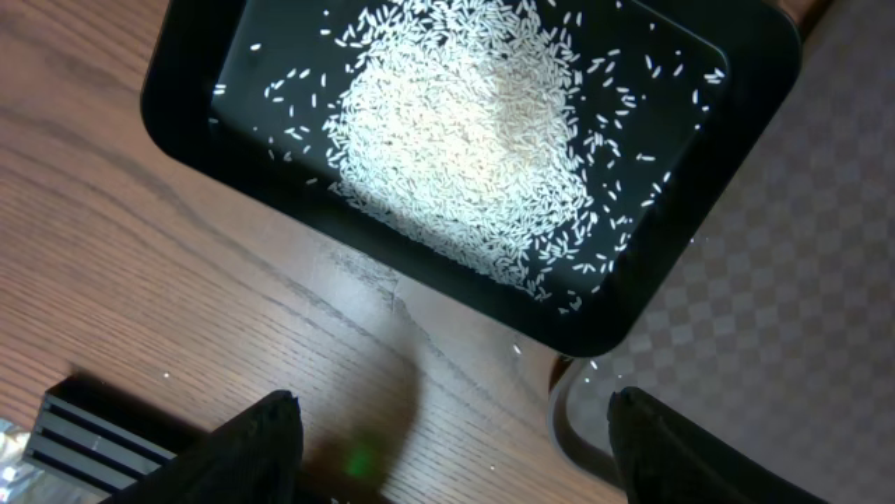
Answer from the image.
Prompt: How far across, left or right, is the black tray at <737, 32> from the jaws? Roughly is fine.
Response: right 0.14 m

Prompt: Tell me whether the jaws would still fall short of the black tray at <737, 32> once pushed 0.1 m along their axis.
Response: yes

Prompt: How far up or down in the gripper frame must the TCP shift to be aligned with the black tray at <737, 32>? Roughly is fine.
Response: up 0.07 m

